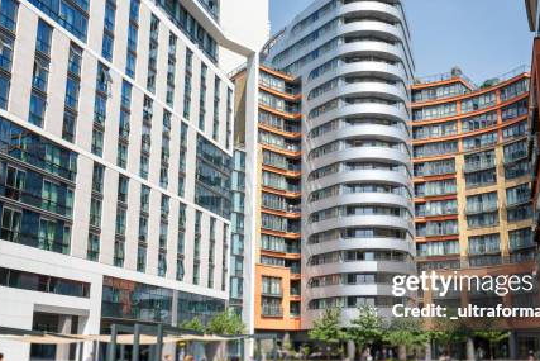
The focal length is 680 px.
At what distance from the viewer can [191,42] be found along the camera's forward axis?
266 ft

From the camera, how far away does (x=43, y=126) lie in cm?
5474

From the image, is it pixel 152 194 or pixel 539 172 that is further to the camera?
pixel 152 194

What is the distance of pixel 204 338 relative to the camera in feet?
115

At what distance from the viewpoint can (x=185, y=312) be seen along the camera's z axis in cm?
7354

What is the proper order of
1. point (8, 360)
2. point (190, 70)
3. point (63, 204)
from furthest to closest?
point (190, 70)
point (63, 204)
point (8, 360)

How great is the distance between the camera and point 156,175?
233ft

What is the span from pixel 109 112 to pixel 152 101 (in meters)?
8.08

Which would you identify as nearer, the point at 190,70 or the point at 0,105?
the point at 0,105

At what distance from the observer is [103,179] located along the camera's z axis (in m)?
62.0

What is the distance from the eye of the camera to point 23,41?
2082 inches

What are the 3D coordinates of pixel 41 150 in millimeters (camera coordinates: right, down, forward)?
(-17736, -2326, 54005)

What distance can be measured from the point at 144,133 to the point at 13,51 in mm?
19619

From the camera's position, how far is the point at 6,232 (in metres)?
49.1

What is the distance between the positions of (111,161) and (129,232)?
7.02 meters

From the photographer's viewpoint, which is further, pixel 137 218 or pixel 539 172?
pixel 137 218

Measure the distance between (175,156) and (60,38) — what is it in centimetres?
2095

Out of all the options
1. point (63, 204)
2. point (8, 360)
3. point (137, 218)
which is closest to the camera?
point (8, 360)

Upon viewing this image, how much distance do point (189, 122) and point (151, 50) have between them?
32.6ft

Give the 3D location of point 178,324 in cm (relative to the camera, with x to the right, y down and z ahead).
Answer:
(-959, 1521, 7177)

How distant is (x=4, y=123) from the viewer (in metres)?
50.2

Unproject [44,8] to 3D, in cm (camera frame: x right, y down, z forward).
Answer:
(-1792, -1370, 5598)

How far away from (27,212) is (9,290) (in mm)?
6257
